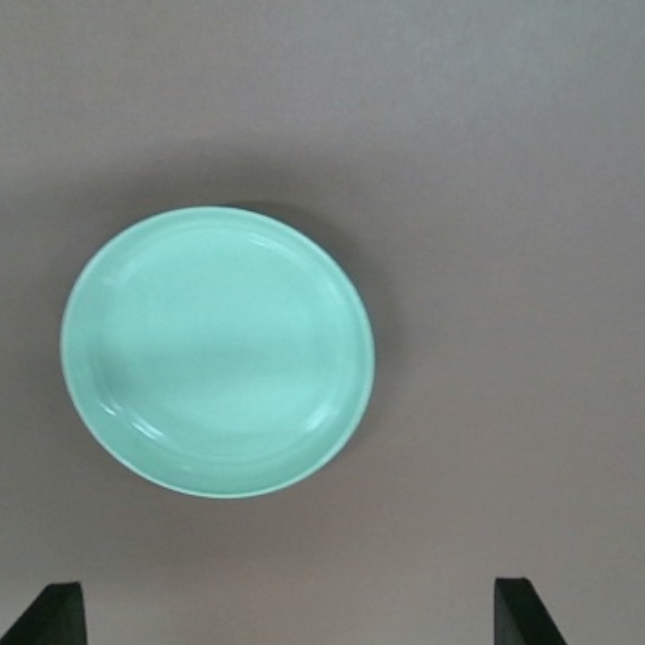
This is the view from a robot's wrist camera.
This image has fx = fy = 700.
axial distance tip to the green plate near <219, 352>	304 millimetres.
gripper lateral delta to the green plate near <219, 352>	Left 64 millimetres.
